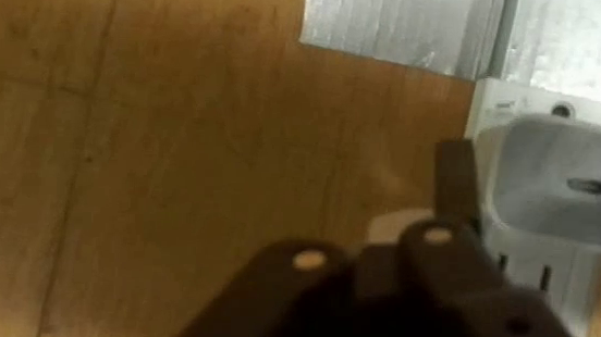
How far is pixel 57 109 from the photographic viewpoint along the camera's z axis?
9.86 inches

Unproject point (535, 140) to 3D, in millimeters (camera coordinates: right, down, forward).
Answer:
(50, -6, 165)

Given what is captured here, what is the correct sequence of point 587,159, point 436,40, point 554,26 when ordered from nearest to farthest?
1. point 587,159
2. point 554,26
3. point 436,40

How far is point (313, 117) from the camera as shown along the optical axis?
0.800 ft

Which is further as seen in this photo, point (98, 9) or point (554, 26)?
point (98, 9)

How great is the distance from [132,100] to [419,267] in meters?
0.152

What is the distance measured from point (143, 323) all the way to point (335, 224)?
6.4 centimetres

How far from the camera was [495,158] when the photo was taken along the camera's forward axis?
0.167m

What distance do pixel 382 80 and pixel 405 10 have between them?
2.2 centimetres

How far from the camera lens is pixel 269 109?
245 millimetres

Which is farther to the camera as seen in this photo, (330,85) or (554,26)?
(330,85)

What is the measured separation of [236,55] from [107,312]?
85 mm

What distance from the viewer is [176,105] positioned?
0.812 ft

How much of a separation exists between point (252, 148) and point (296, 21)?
0.132 feet

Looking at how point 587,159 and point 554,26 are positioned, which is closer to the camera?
point 587,159

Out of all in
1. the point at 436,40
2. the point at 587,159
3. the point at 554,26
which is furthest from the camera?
the point at 436,40

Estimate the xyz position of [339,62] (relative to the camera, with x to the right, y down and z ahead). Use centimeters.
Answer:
(1.2, -3.2, 24.2)

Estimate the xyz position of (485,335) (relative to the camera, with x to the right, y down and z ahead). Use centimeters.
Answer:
(2.1, 1.9, 9.1)

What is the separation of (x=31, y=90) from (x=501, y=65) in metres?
0.136

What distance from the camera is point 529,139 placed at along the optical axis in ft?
0.542

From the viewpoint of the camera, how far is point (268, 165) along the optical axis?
246 millimetres

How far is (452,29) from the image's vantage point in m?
0.238

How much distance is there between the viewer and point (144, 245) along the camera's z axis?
9.89 inches
